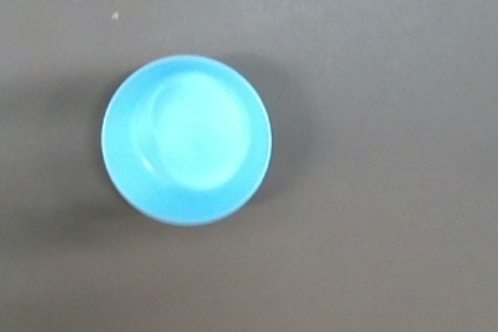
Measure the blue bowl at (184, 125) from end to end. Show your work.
Actual size ≈ 12.4 cm
Opposite edges: (101, 140), (270, 140)
Size in pixels = 270 - 101 = 169 px
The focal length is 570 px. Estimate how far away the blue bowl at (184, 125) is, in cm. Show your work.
Depth = focal length · actual size / size in pixels = 570 · 12.4 / 169 = 41.8 cm
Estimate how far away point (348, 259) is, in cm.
46.3
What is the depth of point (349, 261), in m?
0.463
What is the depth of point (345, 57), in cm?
43.2
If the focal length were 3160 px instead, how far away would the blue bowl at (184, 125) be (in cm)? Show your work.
Depth = focal length · actual size / size in pixels = 3160 · 12.4 / 169 = 231.9 cm
